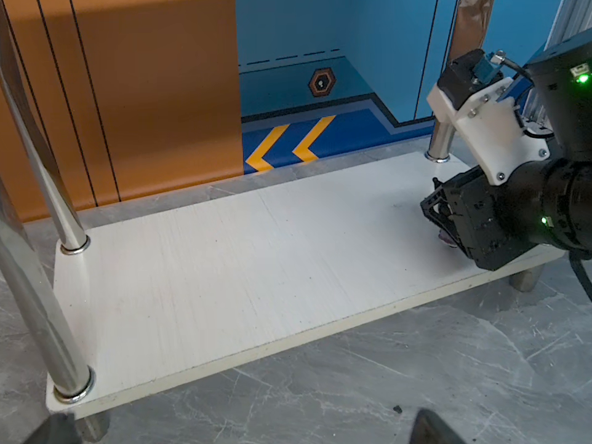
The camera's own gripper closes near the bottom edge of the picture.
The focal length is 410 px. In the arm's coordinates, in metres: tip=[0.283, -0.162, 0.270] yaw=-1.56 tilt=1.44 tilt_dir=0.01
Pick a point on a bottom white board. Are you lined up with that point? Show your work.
Bottom white board: at (213, 284)
Spot straight below the gripper: below the picture
Offset right in the picture ≈ -0.024 m
Offset up in the picture ≈ 0.232 m
Picture right, in the arm's axes = (cos(yaw), sin(yaw)) = (cos(-1.56), sin(-1.56)) = (0.011, -1.000)
Picture up, in the arm's axes = (-sin(yaw), cos(yaw)) = (1.000, 0.011)
Move = offset right × picture right + offset up × picture up = -0.024 × (0.011, -1.000) + 0.232 × (1.000, 0.011) = (0.232, 0.027) m
Goal = tip + move = (0.283, -0.162) + (0.232, 0.027) = (0.515, -0.135) m
Length of the move = √(0.232² + 0.027²) = 0.234 m
Lined up (within 0.02 m)? 0.234 ≥ 0.02, so no
